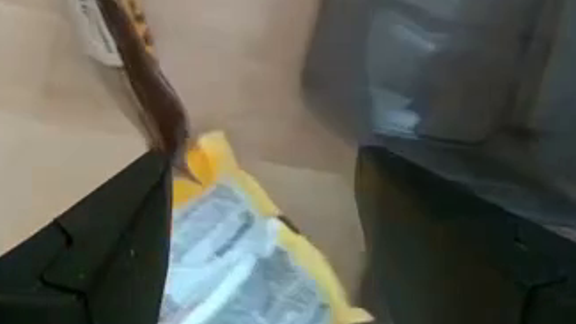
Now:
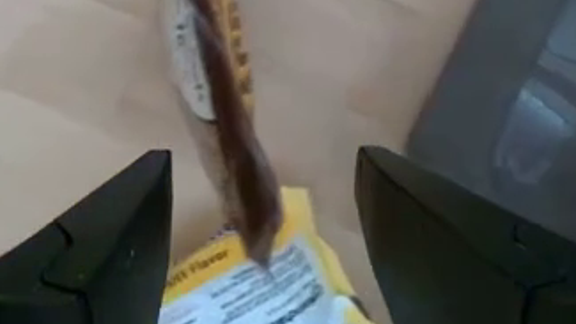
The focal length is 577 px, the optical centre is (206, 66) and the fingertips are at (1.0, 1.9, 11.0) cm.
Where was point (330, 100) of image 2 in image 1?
[228, 52]
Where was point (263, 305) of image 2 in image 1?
[206, 238]
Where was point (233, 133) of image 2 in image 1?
[142, 75]
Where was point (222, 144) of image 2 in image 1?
[133, 84]
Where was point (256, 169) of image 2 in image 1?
[167, 101]
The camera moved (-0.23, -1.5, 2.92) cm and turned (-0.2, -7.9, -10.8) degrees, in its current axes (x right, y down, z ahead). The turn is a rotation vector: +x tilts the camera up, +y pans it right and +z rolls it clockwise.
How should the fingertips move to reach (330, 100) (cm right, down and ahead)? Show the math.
Same point in image 1: (228, 52)
Lens distortion: small
Corrected for the turn = (228, 52) rotated by (0.2, 7.9, 10.8) degrees = (311, 62)
Disparity in y = 62 - 100 = -38 px
Pixels from centre = 62 - 66 = -4 px
Depth = (focal length · move down - pixels from centre · move ahead) / disparity = (577 · (-1.5) - (-4) · 2.92) / (-38) = (-865.5 - (-11.68)) / (-38) = -853.82 / (-38) = 22.5 cm
Right of the camera = (x - centre x) · depth / focal length = (330 - 206) · 22.5 / 577 = 4.8 cm
Down from the camera = (y - centre y) · depth / focal length = (100 - 66) · 22.5 / 577 = 1.3 cm
Offset = (right, down, depth) - fingertips = (4.8, 1.3, 22.5) - (1.0, 1.9, 11.0) = (3.8, -0.6, 11.5) cm
Between the fingers? no
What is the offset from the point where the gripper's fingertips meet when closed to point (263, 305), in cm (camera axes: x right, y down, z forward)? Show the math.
Same point in image 1: (206, 238)
Lens distortion: small
Corrected for the turn = (206, 238) rotated by (0.2, 7.9, 10.8) degrees = (253, 241)
Disparity in y = 241 - 305 = -64 px
Pixels from centre = 241 - 66 = 175 px
Depth = (focal length · move down - pixels from centre · move ahead) / disparity = (577 · (-1.5) - 175 · 2.92) / (-64) = (-865.5 - 511) / (-64) = -1376.5 / (-64) = 21.5 cm
Right of the camera = (x - centre x) · depth / focal length = (263 - 206) · 21.5 / 577 = 2.1 cm
Down from the camera = (y - centre y) · depth / focal length = (305 - 66) · 21.5 / 577 = 8.9 cm
Offset = (right, down, depth) - fingertips = (2.1, 8.9, 21.5) - (1.0, 1.9, 11.0) = (1.1, 7.0, 10.5) cm
Between the fingers? no
